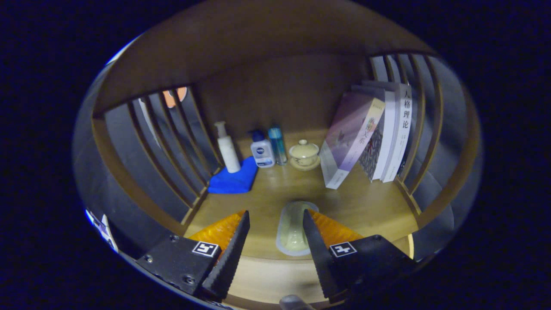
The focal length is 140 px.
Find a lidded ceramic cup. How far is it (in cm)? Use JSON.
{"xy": [304, 152], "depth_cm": 36.6}
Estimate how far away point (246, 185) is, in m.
0.361
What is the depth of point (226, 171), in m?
0.430
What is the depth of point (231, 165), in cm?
42.3
